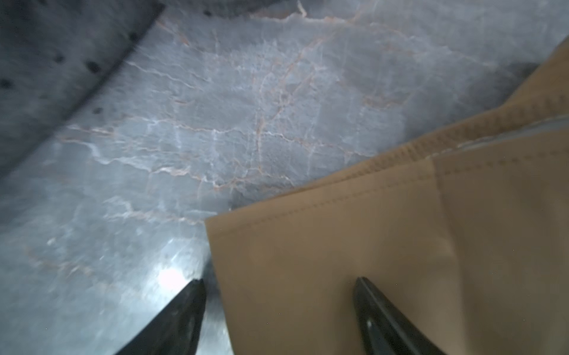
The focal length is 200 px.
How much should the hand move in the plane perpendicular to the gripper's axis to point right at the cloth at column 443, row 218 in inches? Go 3.1 inches to the right and 1.1 inches up.
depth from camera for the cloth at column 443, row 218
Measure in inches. Close to 3.8 inches.
